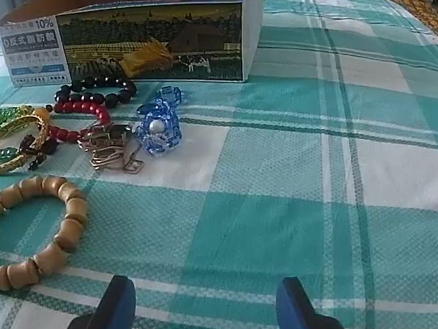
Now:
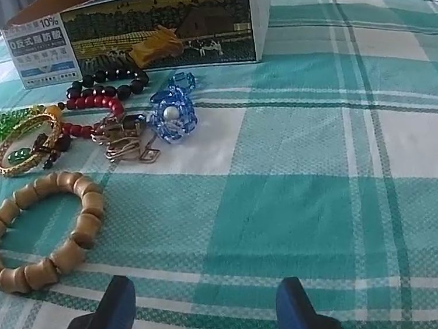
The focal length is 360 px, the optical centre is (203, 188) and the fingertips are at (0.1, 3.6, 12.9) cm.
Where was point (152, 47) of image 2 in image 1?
[143, 58]
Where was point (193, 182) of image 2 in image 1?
[174, 197]
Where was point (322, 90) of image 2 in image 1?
[303, 115]
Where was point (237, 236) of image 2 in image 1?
[213, 252]
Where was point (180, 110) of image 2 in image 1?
[165, 123]
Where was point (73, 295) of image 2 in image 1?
[53, 297]
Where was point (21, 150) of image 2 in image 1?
[8, 149]
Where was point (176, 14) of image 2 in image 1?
[169, 28]
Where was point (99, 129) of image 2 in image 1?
[86, 136]
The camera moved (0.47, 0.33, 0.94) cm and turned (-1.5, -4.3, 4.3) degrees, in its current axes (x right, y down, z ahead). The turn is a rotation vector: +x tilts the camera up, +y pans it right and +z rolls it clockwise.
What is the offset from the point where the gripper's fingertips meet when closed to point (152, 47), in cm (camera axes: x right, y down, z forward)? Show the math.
In image 1: (143, 58)
Lens distortion: too large to triangulate
Estimated depth ≈ 32.3 cm
Right of the camera ≈ -4.9 cm
Down from the camera ≈ -13.5 cm
Offset = (right, down, depth) − fingertips = (-4.9, -13.5, 32.3) − (0.1, 3.6, 12.9) = (-5.0, -17.1, 19.4) cm
Between the fingers? no
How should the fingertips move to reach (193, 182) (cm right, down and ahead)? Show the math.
In image 1: (174, 197)
Lens distortion: small
Corrected for the turn = (174, 197) rotated by (1.5, 4.3, -4.3) degrees = (201, 189)
Parallax in x = 201 − 193 = 8 px, too small to triangulate
Estimated depth ≈ 21.6 cm
Right of the camera = (x − centre x) × depth ÷ focal length = (193 − 203) × 21.6 ÷ 360 = -0.6 cm
Down from the camera = (y − centre y) × depth ÷ focal length = (182 − 188) × 21.6 ÷ 360 = -0.4 cm
Offset = (right, down, depth) − fingertips = (-0.6, -0.4, 21.6) − (0.1, 3.6, 12.9) = (-0.7, -4.0, 8.7) cm
Between the fingers? no
